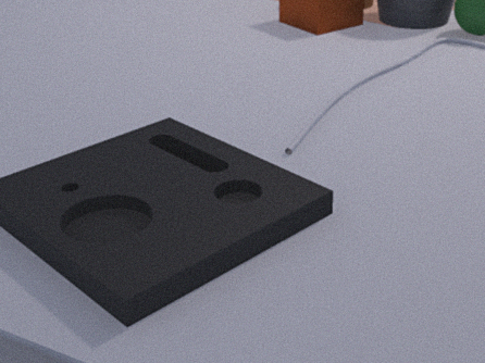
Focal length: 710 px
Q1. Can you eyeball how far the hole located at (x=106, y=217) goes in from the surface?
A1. Approx. 10mm

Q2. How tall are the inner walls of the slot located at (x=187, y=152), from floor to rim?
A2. Approx. 14mm

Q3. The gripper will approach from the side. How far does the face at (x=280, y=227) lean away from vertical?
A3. Approx. 0°

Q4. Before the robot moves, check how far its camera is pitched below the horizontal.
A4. Approx. 28°

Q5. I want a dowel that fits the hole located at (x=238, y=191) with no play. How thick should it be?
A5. Approx. 30mm

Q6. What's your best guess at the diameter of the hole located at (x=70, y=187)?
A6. Approx. 12mm

